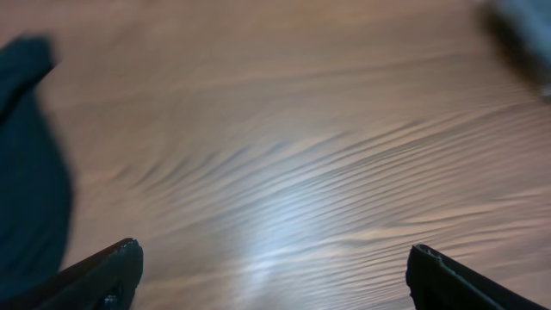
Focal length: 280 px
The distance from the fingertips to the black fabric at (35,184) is 30.2 cm.
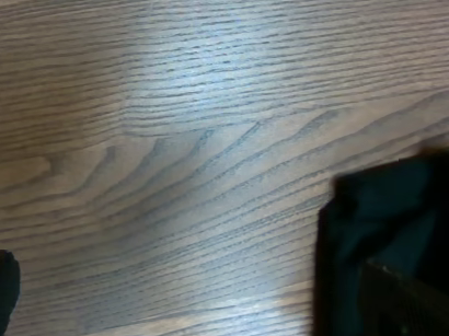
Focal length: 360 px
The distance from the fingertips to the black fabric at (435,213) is 23.4 cm.
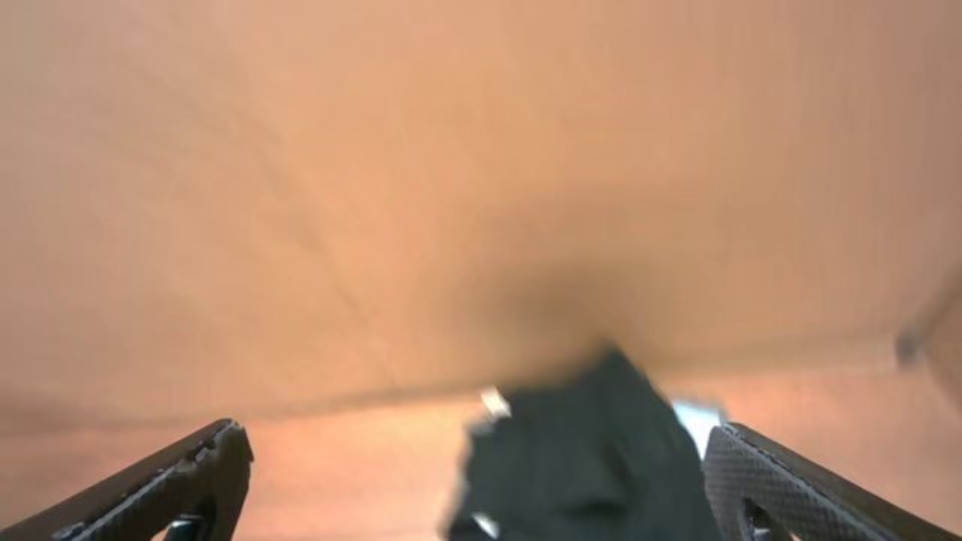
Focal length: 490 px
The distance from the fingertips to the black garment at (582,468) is 34.4 cm.
